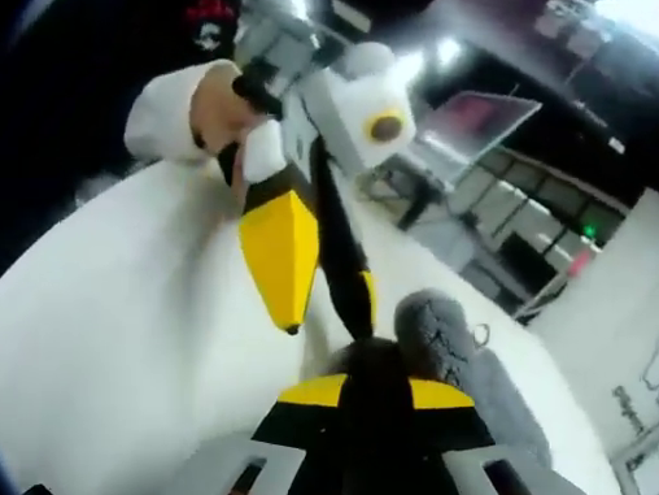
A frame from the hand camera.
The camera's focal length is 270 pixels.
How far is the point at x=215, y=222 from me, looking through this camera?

200 mm

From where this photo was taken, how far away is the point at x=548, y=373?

511 mm

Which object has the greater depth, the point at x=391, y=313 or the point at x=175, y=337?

the point at x=391, y=313

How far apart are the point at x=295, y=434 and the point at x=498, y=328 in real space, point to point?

585 mm

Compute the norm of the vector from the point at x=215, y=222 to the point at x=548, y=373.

821 mm

